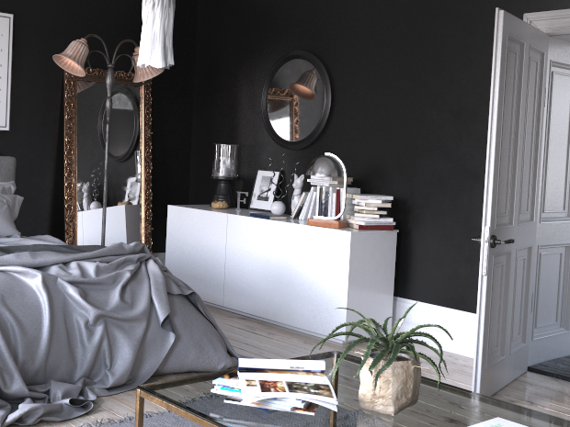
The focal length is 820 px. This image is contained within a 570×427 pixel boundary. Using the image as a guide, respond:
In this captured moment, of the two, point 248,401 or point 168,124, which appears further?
point 168,124

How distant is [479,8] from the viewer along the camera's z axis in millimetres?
6139

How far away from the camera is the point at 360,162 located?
701cm

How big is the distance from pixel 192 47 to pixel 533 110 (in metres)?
4.17

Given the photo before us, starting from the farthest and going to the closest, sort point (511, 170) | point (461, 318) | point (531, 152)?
1. point (461, 318)
2. point (531, 152)
3. point (511, 170)

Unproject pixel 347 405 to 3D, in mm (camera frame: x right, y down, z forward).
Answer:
(225, 693, 2992)

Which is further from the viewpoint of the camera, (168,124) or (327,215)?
(168,124)

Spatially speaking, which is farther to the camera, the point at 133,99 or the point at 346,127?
the point at 133,99

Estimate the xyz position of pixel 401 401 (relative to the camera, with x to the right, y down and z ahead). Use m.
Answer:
(0.40, 0.66, 2.91)

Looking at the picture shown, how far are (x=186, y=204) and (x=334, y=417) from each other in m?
6.10

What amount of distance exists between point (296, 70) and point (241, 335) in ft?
8.40

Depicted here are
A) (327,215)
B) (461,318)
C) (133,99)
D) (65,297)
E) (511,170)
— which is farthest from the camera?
(133,99)

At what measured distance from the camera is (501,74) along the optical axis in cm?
490

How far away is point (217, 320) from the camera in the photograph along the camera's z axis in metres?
6.94

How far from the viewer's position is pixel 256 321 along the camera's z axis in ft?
23.0

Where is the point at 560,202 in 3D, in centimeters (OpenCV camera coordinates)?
(204, -9, 620)

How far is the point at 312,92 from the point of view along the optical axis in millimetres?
7372

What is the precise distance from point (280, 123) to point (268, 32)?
0.92m

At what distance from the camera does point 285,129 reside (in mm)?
7631

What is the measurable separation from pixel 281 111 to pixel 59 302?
3485 mm

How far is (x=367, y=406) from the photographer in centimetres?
293

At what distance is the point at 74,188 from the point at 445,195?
347cm

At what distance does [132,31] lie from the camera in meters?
8.10
